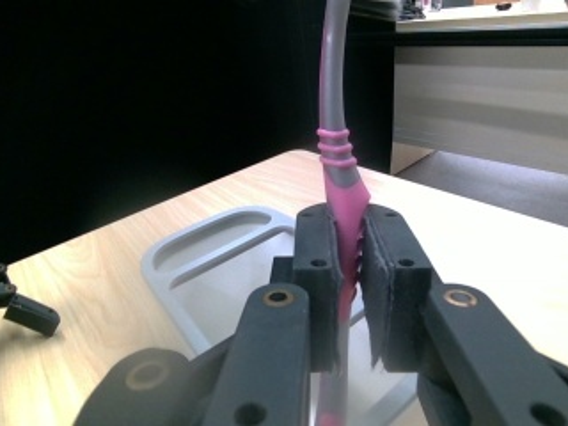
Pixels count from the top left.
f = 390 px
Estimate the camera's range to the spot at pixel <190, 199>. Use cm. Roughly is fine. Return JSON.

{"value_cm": 54}

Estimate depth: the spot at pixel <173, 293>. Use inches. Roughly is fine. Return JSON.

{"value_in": 7}

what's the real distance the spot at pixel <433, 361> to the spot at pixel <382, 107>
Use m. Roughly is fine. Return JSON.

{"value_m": 1.43}

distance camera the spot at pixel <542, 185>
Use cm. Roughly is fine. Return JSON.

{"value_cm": 163}

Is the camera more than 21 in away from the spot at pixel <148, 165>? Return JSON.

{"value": true}

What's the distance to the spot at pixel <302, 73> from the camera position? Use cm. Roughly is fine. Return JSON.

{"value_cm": 131}

